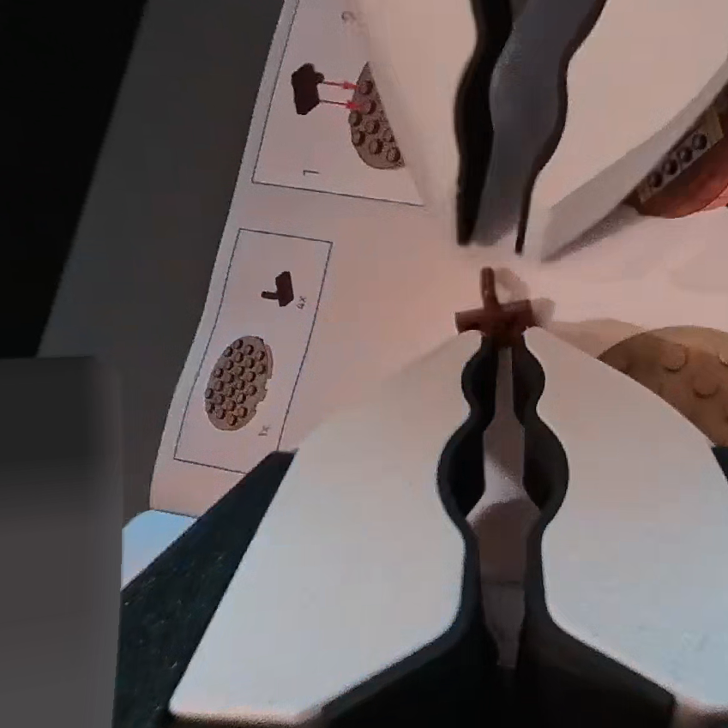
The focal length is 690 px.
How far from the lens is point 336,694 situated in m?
0.066

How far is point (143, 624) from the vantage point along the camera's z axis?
7.8cm

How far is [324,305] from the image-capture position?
0.160 m

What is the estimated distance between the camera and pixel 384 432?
0.100 m
